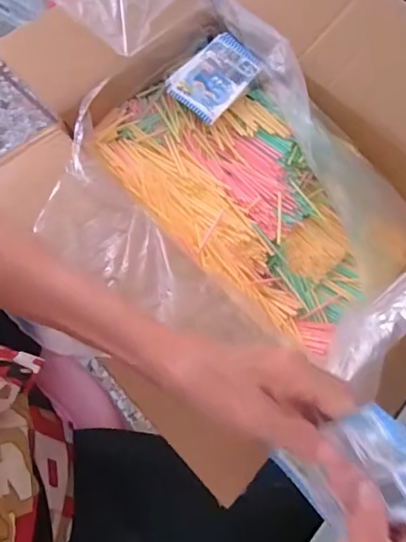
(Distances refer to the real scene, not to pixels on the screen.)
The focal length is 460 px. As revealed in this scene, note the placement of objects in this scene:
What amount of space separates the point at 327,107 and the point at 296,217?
14.3 centimetres

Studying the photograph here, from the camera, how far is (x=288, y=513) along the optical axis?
1.740ft

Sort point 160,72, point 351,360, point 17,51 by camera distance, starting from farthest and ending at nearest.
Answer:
point 160,72 → point 17,51 → point 351,360

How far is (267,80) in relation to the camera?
0.56 m

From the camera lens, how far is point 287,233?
544mm

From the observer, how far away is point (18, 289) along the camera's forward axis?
12.18 inches

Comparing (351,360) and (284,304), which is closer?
(351,360)

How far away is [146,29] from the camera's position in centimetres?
51.4

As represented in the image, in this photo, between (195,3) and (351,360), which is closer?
(351,360)

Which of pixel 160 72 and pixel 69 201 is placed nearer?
pixel 69 201

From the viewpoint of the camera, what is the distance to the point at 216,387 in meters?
0.29

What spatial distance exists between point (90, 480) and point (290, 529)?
230mm

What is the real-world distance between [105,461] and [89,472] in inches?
0.86

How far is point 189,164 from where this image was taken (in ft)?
1.79

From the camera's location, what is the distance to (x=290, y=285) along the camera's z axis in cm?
55.2

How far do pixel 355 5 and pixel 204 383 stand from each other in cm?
46.6

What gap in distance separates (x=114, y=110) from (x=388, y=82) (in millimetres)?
325

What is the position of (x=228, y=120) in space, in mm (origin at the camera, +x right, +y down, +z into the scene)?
(32, -194, 564)

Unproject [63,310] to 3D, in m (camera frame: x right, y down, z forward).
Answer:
(-0.094, 0.024, 0.310)

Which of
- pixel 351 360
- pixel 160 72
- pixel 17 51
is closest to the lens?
pixel 351 360

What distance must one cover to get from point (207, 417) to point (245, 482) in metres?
0.06

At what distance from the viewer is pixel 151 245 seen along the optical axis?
17.31 inches

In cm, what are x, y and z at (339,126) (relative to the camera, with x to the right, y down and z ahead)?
(16.8, -18.1, 55.3)
